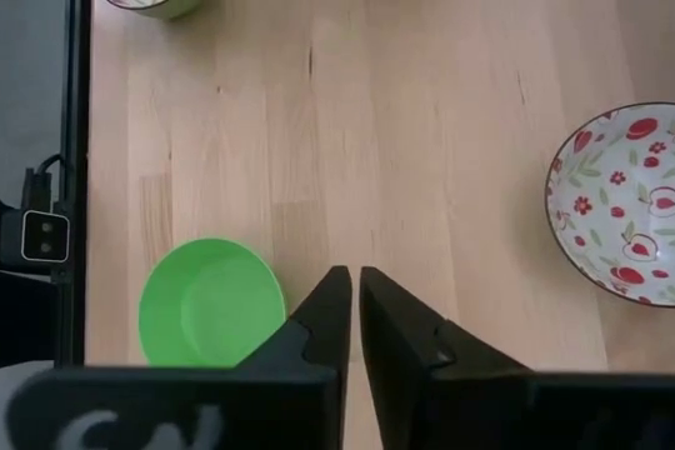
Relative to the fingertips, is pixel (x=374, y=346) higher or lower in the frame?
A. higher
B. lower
B
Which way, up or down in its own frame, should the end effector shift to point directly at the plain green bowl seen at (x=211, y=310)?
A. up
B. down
B
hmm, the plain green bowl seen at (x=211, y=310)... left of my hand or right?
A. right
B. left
B
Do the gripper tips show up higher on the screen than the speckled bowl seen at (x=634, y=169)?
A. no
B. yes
A
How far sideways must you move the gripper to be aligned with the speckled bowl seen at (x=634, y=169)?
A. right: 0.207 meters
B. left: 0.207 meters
A
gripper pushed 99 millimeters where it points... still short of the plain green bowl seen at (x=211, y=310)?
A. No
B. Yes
B
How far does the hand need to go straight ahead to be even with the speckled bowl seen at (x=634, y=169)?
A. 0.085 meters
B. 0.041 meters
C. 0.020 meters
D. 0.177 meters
D
